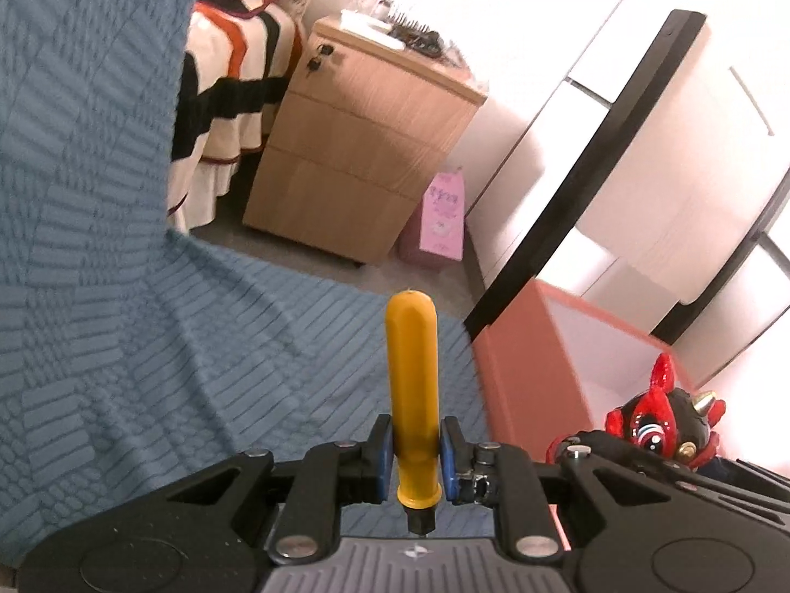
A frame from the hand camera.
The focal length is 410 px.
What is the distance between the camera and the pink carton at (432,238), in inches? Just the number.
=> 48.5
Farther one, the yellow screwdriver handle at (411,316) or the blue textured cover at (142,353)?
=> blue textured cover
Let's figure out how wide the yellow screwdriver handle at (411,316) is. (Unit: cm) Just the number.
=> 1.4
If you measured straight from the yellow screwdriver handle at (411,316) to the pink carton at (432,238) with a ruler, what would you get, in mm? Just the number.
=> 1150
